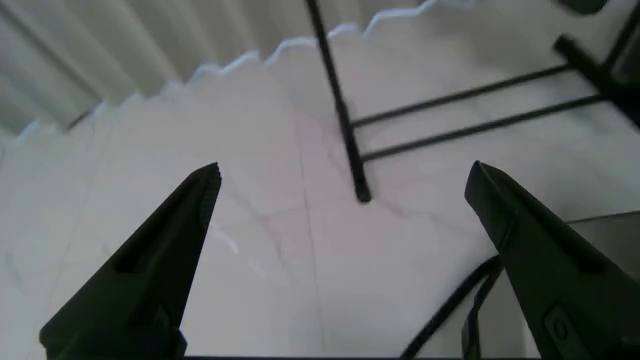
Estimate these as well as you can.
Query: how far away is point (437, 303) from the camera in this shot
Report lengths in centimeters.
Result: 70.0 cm
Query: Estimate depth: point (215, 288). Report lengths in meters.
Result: 0.840 m
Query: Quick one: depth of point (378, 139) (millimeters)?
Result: 981 mm
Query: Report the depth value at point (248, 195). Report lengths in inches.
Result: 38.7 in
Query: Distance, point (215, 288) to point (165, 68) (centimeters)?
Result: 93.5 cm
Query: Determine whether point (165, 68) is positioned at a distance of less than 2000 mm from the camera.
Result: yes
